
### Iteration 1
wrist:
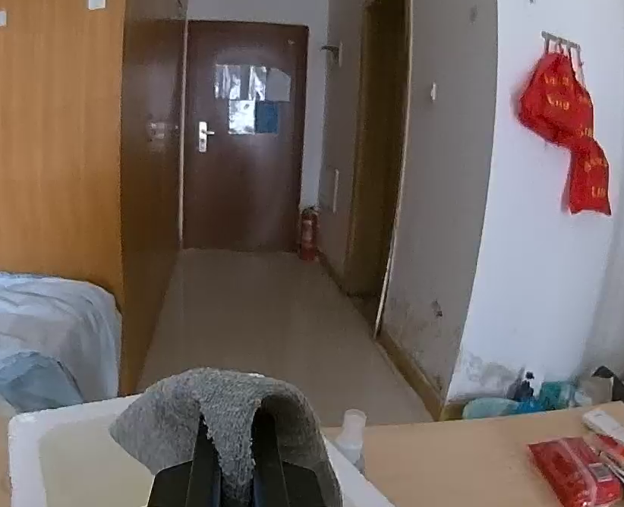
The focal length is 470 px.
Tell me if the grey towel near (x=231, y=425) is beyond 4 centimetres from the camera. Yes
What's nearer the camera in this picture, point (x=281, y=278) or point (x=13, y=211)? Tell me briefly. Point (x=13, y=211) is nearer the lens.
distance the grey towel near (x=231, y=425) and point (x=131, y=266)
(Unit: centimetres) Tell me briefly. I get 175 centimetres.

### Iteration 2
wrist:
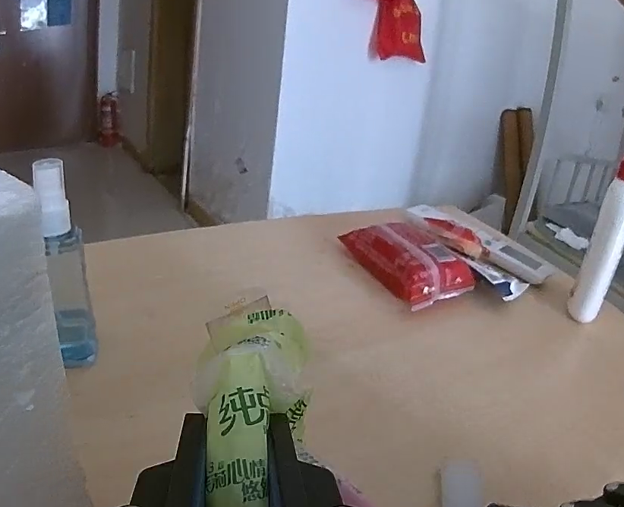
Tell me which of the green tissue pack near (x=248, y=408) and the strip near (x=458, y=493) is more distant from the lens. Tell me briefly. The strip is farther.
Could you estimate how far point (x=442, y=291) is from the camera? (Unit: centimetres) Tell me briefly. Roughly 38 centimetres from the viewpoint.
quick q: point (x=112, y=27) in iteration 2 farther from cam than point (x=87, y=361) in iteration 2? Yes
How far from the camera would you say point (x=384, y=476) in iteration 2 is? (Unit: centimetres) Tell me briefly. About 22 centimetres from the camera.
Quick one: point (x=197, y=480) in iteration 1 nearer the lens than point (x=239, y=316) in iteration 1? Yes
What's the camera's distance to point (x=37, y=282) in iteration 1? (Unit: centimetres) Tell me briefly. I'd estimate 139 centimetres.
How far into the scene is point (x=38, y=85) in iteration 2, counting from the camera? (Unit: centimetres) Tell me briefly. Somewhere near 312 centimetres.
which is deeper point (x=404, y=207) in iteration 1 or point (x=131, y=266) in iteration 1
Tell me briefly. My answer is point (x=404, y=207) in iteration 1.
